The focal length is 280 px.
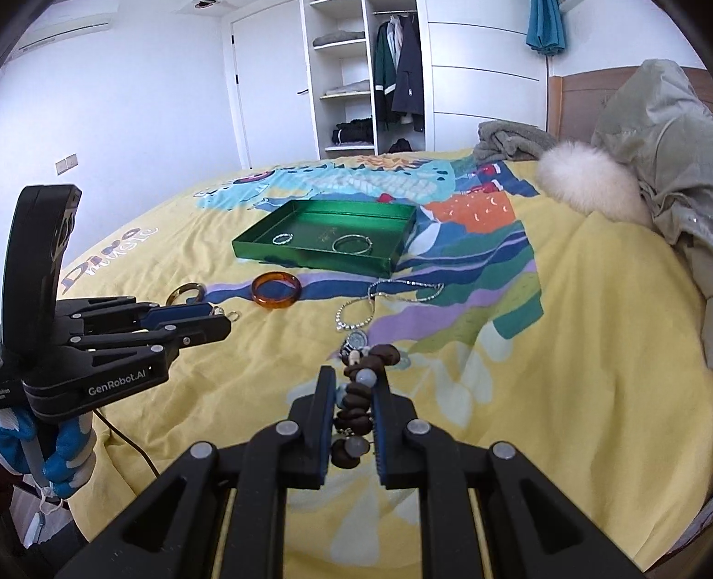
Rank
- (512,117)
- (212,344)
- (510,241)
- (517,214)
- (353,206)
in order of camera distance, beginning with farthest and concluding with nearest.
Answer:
1. (512,117)
2. (353,206)
3. (517,214)
4. (510,241)
5. (212,344)

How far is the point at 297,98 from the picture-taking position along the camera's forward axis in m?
2.001

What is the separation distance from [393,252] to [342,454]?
344 millimetres

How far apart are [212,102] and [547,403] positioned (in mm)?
2956

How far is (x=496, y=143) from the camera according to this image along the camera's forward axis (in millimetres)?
738

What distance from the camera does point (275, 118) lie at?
7.101 ft

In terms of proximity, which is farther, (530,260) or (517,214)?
(517,214)

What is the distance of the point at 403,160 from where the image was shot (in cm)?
107.9

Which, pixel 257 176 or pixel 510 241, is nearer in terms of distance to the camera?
pixel 510 241

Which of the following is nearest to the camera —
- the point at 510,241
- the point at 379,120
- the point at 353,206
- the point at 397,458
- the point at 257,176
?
the point at 397,458

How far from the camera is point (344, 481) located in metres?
0.182

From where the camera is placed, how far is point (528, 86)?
1.045 meters

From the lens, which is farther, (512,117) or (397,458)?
(512,117)

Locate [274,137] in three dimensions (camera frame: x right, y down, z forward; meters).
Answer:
(-0.760, -1.434, 2.285)

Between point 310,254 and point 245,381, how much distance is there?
22.5 cm

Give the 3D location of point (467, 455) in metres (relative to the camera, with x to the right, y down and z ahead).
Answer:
(0.032, 0.046, 0.065)

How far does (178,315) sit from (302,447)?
6.13 inches

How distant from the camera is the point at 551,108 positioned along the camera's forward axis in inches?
36.59

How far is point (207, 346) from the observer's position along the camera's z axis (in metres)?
0.326

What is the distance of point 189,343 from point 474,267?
363mm

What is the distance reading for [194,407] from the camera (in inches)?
9.84

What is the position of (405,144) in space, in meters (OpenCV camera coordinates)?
(0.337, -0.988, 1.717)

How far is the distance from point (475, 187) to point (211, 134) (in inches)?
96.91
